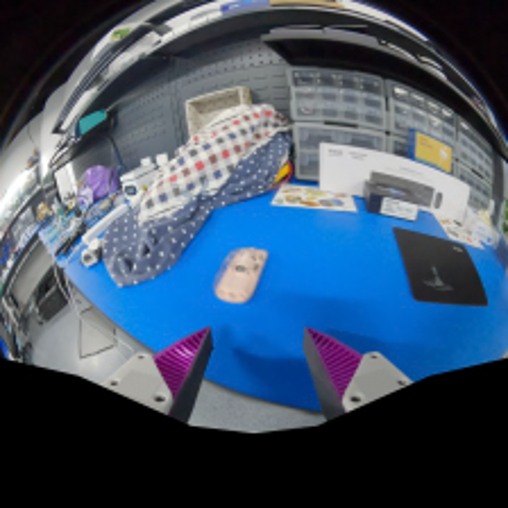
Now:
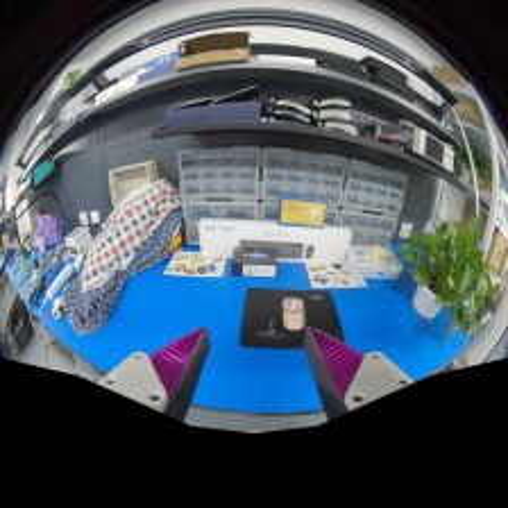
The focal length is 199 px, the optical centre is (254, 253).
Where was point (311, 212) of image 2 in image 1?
[441, 152]
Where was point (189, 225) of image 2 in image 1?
[300, 153]
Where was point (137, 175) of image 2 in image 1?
[222, 106]
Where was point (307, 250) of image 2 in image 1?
[436, 198]
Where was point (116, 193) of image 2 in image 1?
[195, 126]
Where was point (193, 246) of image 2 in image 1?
[304, 180]
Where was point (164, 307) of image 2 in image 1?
[282, 242]
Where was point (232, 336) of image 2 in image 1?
[400, 286]
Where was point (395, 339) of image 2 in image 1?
out of view
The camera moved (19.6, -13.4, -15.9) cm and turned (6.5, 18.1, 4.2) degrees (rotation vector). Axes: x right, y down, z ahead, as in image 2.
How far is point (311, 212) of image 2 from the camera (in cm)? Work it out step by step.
Same point in image 1: (441, 152)
Lens distortion: too large to triangulate
Estimated depth ≈ 61.1 cm
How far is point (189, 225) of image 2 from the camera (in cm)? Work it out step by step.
Same point in image 1: (300, 153)
Lens distortion: too large to triangulate
Estimated depth ≈ 74.0 cm
